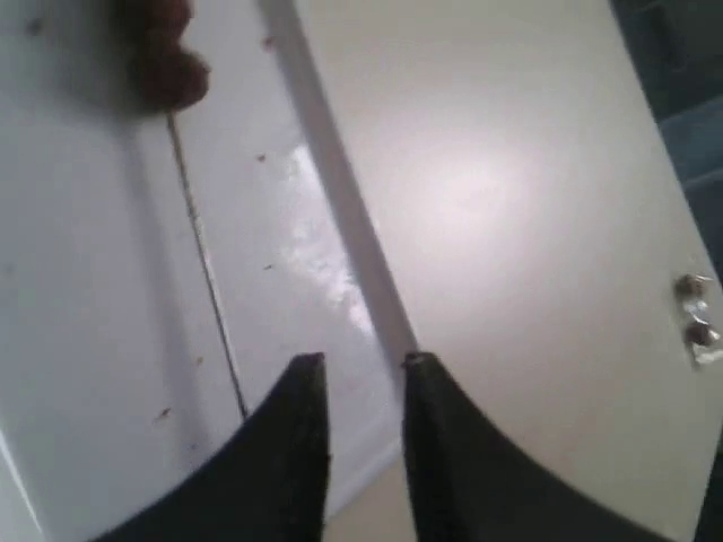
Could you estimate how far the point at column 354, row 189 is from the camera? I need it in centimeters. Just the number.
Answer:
28.4
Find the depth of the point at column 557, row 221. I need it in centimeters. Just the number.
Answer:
44.0
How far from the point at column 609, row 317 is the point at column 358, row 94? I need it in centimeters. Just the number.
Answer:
29.2
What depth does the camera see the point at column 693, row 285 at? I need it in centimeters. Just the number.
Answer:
61.6
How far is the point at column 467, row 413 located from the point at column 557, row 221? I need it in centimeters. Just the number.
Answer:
37.5
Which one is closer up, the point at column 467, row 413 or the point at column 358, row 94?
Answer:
point at column 467, row 413
